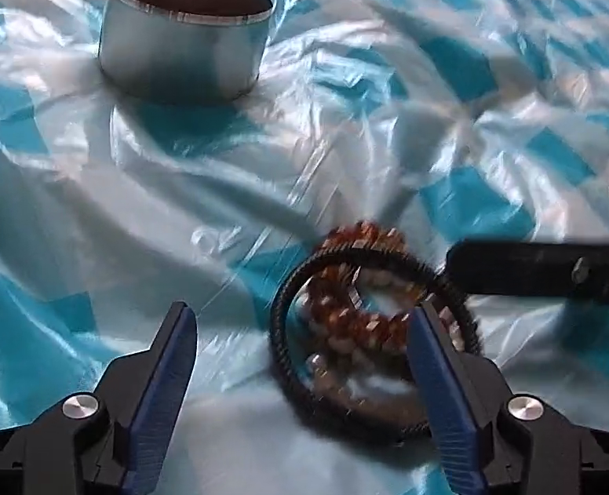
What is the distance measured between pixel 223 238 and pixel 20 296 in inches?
3.27

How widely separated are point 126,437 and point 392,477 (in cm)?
10.3

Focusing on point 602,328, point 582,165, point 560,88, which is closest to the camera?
point 602,328

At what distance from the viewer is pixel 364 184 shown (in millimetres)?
237

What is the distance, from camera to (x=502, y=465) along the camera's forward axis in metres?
0.071

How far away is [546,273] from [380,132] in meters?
0.151

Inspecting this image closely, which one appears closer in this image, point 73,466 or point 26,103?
point 73,466

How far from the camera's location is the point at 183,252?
0.175 m

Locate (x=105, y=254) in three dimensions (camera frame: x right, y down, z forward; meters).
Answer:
(-0.069, 0.004, 0.158)

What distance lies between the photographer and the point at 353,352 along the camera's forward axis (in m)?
0.181

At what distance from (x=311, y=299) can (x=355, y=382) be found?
0.118 feet

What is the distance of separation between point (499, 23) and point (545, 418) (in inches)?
17.26

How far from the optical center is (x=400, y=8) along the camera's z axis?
1.142ft

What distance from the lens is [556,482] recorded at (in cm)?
6.1

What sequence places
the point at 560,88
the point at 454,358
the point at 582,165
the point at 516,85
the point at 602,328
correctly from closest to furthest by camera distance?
the point at 454,358, the point at 602,328, the point at 582,165, the point at 516,85, the point at 560,88

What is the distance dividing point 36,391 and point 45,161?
0.085 m

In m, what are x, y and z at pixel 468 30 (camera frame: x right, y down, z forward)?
(0.146, -0.188, 0.379)

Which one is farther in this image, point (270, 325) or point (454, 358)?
point (270, 325)

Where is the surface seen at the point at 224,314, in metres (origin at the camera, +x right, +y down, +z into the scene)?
(-0.029, 0.024, 0.174)

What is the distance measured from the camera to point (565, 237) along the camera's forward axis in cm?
23.6

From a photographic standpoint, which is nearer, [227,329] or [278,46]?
[227,329]

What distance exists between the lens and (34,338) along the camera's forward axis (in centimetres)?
12.5

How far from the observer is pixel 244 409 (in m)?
0.144
